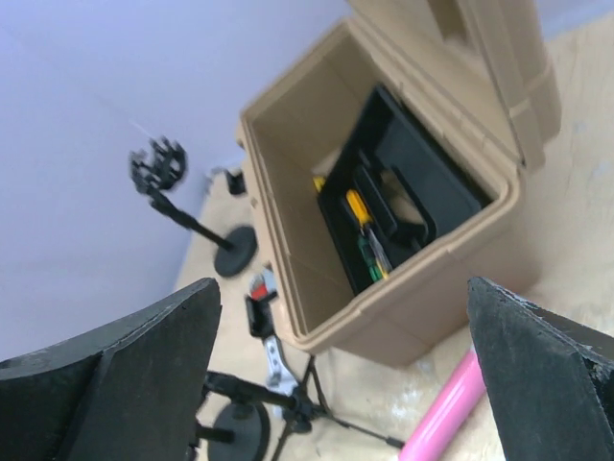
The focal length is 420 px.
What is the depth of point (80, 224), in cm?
80.7
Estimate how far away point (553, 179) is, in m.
0.484
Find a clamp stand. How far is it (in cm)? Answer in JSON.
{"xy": [156, 177], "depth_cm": 66.9}
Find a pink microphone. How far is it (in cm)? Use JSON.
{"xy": [463, 389], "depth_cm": 40.2}
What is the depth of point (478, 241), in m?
0.323
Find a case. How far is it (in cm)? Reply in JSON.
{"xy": [453, 52], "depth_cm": 37.3}
